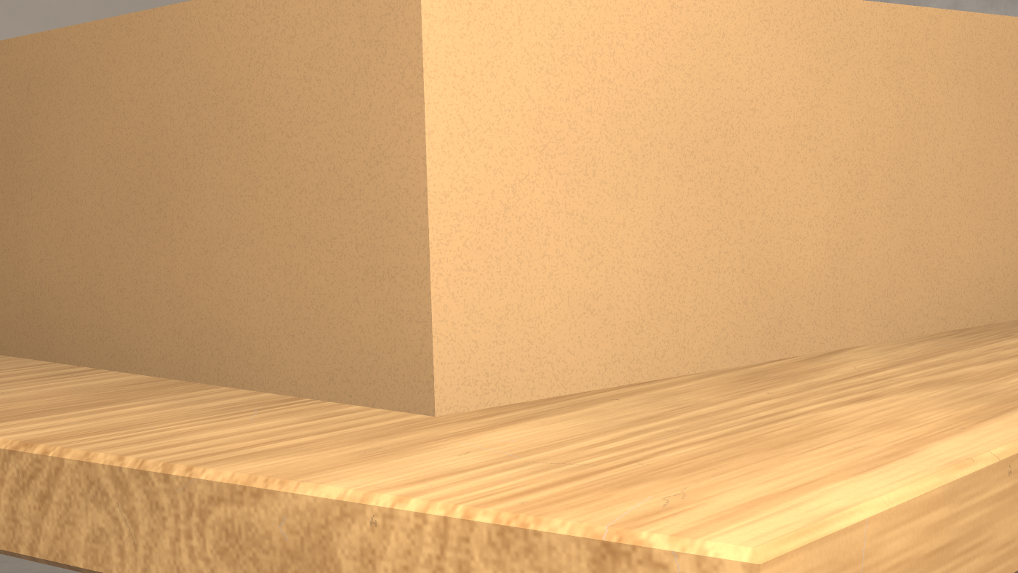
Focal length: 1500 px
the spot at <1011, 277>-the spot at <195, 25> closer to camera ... the spot at <195, 25>
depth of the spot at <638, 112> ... 442 mm
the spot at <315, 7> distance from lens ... 418 mm
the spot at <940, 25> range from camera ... 554 mm
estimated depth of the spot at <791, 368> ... 469 mm
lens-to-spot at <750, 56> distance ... 478 mm
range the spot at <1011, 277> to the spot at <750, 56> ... 183 mm
